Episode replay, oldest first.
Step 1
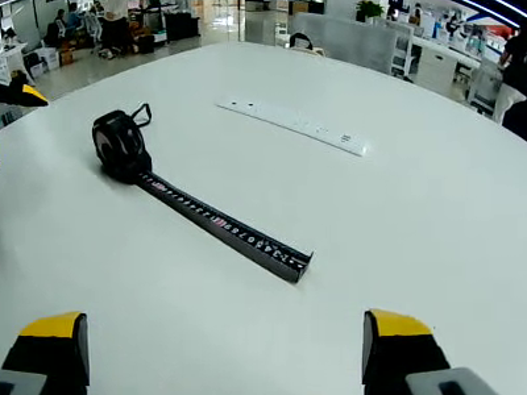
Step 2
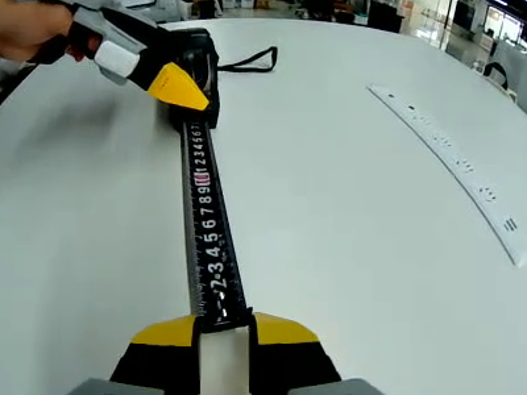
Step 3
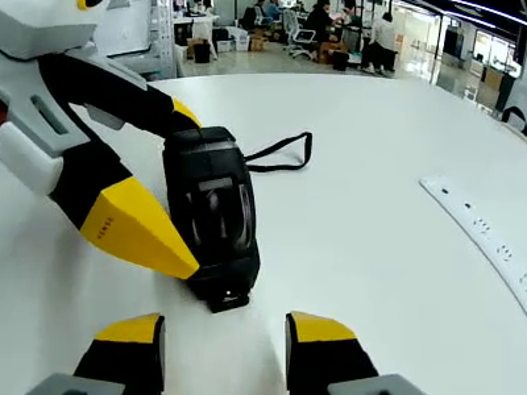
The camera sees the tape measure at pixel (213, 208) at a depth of 13 cm.
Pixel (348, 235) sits 22 cm from the camera.
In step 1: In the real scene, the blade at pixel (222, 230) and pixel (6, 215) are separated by 32 cm, point to point.
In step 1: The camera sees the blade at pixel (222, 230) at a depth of 28 cm.
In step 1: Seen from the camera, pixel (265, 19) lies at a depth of 503 cm.
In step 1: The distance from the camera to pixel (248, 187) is 35 cm.
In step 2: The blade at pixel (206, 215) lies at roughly 16 cm from the camera.
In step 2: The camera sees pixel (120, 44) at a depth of 17 cm.
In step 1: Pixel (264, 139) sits 44 cm from the camera.
